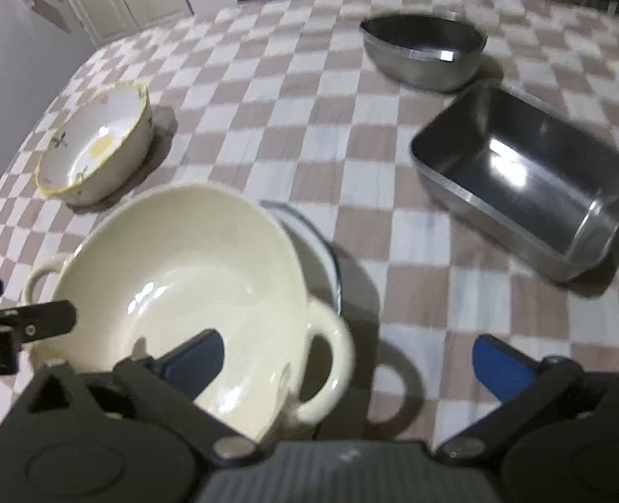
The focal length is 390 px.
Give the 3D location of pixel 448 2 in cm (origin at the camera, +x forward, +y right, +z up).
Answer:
(37.7, 16.1, 30.5)

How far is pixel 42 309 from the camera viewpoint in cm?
16.9

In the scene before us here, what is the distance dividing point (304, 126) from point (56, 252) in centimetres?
26.9

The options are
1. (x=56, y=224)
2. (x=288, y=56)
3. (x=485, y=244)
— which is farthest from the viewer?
(x=288, y=56)

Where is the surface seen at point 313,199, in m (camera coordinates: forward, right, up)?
(0.278, 0.003, 0.038)

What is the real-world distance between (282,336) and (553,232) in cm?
18.5

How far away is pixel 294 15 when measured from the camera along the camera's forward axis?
0.434 m

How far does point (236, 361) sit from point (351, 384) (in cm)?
6.6

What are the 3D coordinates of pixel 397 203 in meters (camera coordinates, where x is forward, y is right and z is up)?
(0.259, 0.060, 0.033)

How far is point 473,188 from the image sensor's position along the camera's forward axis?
0.820 ft

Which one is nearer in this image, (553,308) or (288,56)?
(553,308)

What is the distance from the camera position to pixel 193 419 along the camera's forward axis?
2.58 inches

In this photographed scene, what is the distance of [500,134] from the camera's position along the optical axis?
0.255 metres

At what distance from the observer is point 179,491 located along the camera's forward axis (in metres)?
0.045

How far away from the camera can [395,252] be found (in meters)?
0.242

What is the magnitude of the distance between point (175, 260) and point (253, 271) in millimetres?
66

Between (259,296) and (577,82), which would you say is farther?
(577,82)

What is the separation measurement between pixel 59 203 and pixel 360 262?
33.8 cm

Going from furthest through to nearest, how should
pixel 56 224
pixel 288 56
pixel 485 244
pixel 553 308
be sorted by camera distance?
pixel 288 56 → pixel 56 224 → pixel 485 244 → pixel 553 308

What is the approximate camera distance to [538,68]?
298 millimetres

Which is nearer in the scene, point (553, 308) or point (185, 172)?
point (553, 308)

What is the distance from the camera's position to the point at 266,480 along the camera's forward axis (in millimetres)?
49

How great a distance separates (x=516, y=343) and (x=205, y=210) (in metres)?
0.196
